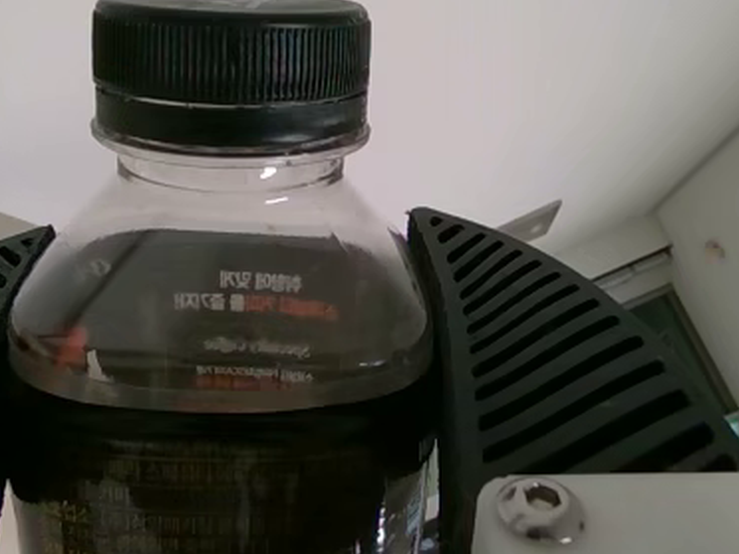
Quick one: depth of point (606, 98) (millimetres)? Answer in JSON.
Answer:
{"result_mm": 1460}
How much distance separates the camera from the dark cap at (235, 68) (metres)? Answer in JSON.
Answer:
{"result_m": 0.090}
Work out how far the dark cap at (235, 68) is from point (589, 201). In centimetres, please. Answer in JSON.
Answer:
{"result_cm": 213.1}
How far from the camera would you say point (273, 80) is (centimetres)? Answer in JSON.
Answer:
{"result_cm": 9.2}
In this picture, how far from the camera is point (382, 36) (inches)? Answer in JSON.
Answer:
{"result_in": 37.0}
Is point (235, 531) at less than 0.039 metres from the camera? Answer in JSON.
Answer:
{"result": false}
